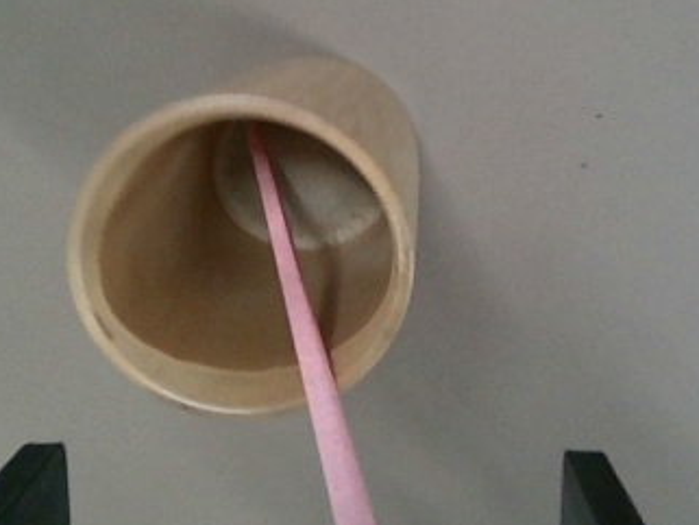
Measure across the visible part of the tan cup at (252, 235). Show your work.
Actual size ≈ 8.3 cm
Opposite edges: (70, 235), (414, 235)
Apparent size = 414 − 70 = 344 px
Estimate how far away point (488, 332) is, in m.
0.332
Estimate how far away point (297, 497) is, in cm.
35.2
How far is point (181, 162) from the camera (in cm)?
26.8
